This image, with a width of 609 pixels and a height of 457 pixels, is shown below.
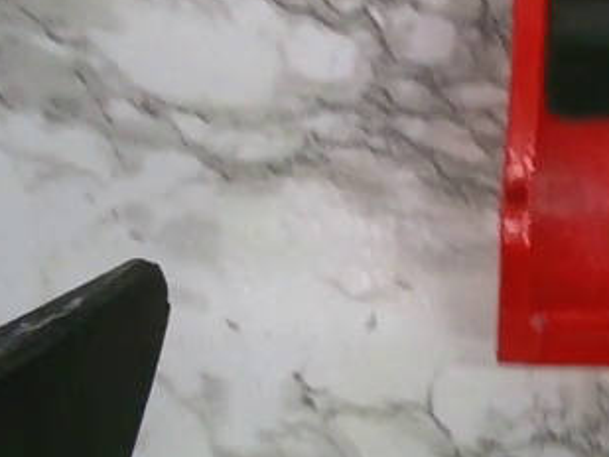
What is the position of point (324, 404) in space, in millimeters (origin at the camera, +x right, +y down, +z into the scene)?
(9, 69, 344)

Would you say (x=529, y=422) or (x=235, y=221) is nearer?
(x=529, y=422)

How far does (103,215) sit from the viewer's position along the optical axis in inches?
14.52

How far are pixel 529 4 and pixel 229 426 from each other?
20.0 centimetres

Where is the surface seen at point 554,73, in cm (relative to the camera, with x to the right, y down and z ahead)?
(10.0, -6.2, 32.9)

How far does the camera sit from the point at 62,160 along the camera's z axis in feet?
1.229

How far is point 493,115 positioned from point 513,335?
9.7 centimetres

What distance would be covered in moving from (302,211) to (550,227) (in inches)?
3.93

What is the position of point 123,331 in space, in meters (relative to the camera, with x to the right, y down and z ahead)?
(-0.026, 0.015, 0.136)

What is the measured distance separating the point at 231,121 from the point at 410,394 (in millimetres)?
133

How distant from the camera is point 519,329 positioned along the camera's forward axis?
0.285 m

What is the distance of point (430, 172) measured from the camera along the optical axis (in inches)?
13.42

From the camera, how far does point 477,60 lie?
1.116 feet

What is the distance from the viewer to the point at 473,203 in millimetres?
336

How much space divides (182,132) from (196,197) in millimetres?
28

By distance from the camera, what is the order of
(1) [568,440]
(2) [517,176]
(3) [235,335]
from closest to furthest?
(2) [517,176] < (1) [568,440] < (3) [235,335]

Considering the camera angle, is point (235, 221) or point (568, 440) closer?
point (568, 440)

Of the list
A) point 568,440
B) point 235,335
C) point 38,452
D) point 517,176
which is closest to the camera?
point 38,452

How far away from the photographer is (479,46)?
1.116ft

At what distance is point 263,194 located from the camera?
1.165ft

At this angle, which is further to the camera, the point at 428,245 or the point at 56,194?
the point at 56,194

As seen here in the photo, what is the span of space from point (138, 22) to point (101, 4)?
0.73 inches

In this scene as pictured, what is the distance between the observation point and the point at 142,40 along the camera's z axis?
37.1 centimetres
